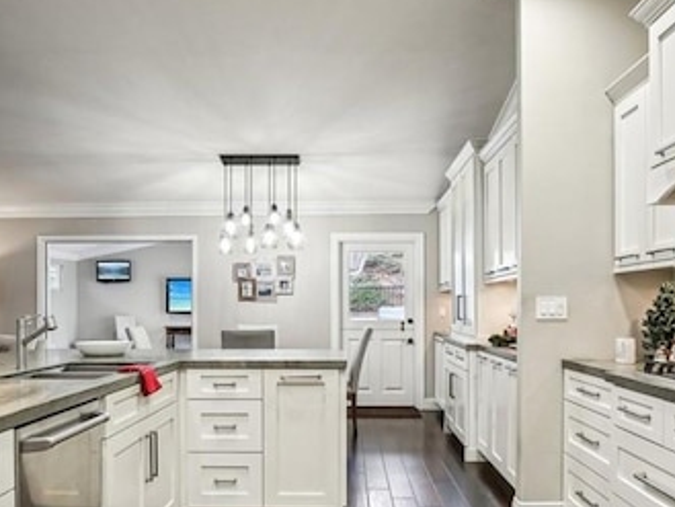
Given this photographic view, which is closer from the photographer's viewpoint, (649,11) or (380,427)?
(649,11)

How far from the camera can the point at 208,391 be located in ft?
10.6

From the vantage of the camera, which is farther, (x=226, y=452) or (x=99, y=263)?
(x=99, y=263)

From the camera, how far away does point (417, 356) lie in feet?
23.4

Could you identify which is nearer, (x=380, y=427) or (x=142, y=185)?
(x=380, y=427)

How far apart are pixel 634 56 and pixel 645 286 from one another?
1.18 m

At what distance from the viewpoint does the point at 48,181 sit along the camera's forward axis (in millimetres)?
7033

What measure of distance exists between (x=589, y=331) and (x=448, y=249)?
3367 mm

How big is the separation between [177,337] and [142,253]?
157cm

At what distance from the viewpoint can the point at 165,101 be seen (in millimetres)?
4877

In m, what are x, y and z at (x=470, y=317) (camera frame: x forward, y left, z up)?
(5.13, -1.10, -0.54)

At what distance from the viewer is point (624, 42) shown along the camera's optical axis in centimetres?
334

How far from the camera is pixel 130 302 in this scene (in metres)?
10.5

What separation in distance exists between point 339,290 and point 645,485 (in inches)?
209

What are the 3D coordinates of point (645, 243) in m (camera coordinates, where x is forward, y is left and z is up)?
(2.89, -1.41, 0.04)

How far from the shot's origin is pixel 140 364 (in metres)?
2.94

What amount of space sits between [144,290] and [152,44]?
7154 millimetres

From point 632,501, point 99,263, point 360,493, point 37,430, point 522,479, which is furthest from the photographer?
point 99,263

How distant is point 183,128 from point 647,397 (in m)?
4.34

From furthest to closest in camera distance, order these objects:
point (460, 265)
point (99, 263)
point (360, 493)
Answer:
point (99, 263) → point (460, 265) → point (360, 493)

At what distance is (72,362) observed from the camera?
3.01 metres

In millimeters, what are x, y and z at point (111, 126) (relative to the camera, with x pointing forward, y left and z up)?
(5440, 1907, 1056)

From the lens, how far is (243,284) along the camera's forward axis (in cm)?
750
